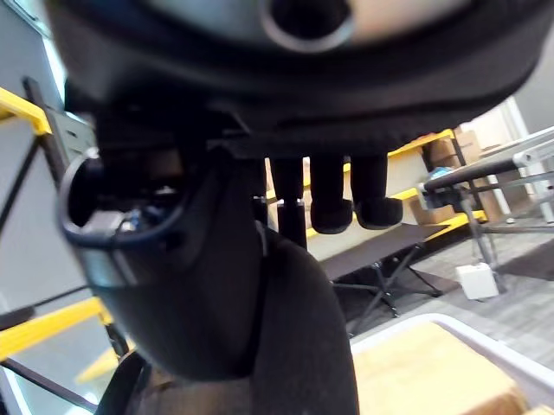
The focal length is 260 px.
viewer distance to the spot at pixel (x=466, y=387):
27.4cm
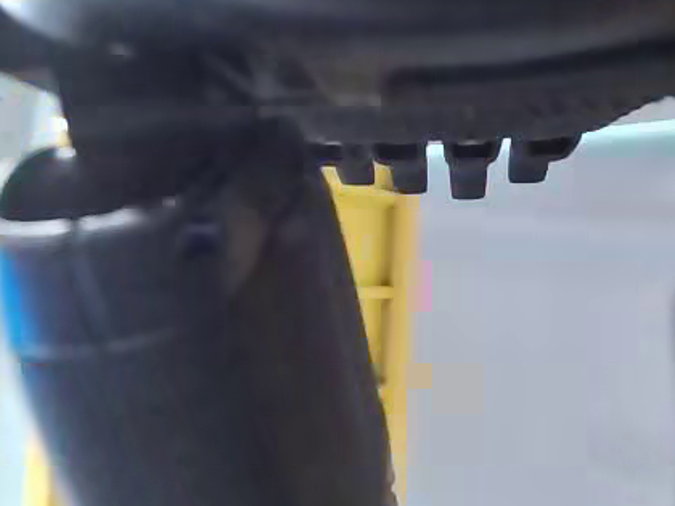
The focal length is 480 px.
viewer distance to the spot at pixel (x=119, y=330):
4.8cm
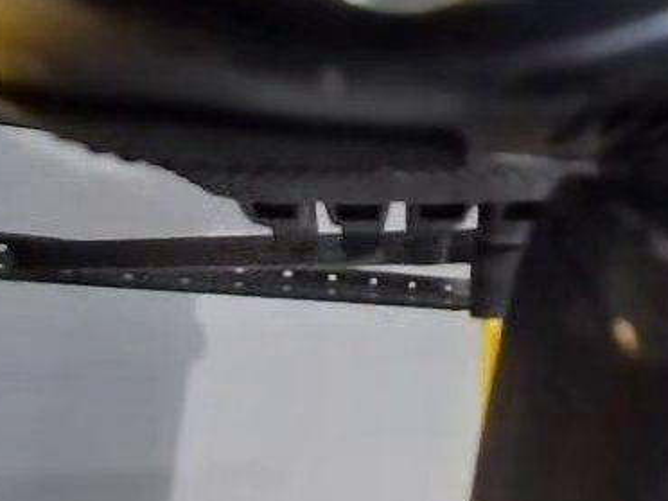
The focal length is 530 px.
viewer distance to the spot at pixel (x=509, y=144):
5.5cm
